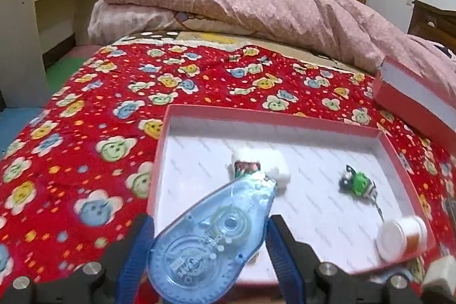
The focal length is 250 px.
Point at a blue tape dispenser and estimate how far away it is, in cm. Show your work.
Position in the image: (198, 257)
Edges: (190, 208), (243, 266)
Size in pixels = sqrt((243 - 190)^2 + (266 - 208)^2) = 79 px
Real size ≈ 3.6 cm
Distance = focal length * real size / size in pixels = 250 * 3.6 / 79 = 11.4 cm
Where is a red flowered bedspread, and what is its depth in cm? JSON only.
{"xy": [70, 186], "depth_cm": 20.7}
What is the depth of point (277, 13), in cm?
62.9
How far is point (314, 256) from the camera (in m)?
0.08
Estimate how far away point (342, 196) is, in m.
0.24
